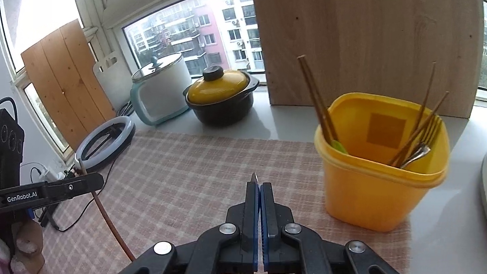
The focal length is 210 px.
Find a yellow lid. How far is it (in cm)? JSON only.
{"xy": [216, 86], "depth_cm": 44.4}
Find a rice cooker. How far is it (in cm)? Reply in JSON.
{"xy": [158, 100], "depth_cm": 51.8}
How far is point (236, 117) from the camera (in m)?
0.473
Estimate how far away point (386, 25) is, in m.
0.309
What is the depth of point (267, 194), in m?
0.107
